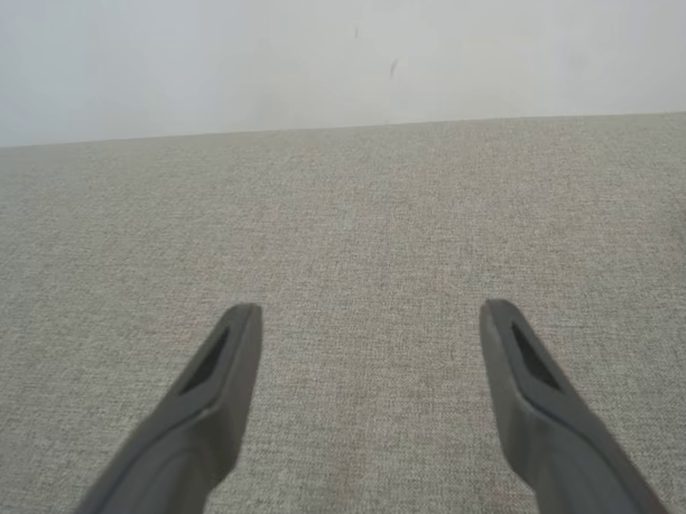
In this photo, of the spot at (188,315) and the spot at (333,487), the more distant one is the spot at (188,315).
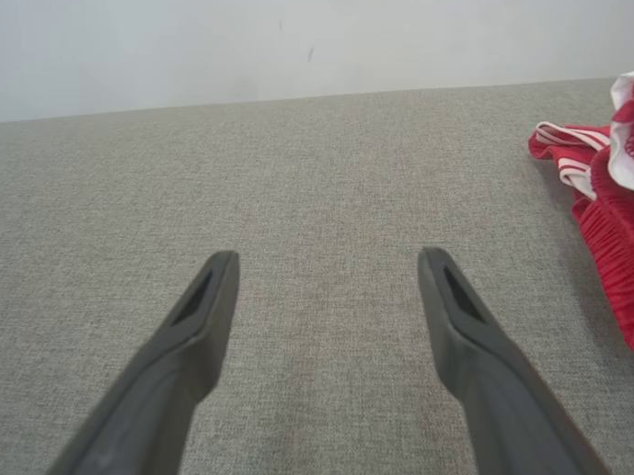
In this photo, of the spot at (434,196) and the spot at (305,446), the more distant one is the spot at (434,196).
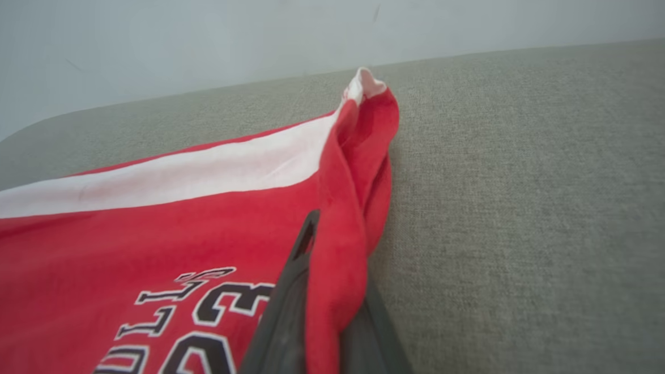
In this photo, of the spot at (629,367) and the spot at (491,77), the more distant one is the spot at (491,77).
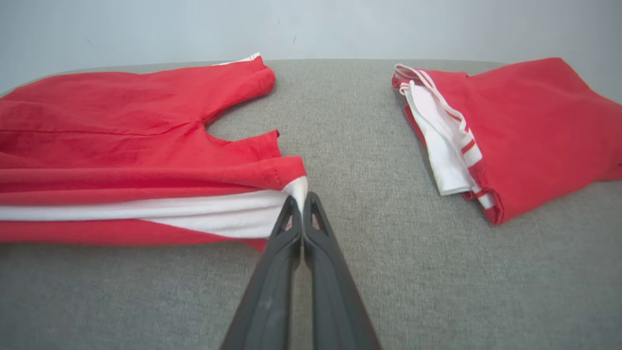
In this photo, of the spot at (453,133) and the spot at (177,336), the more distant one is the spot at (453,133).
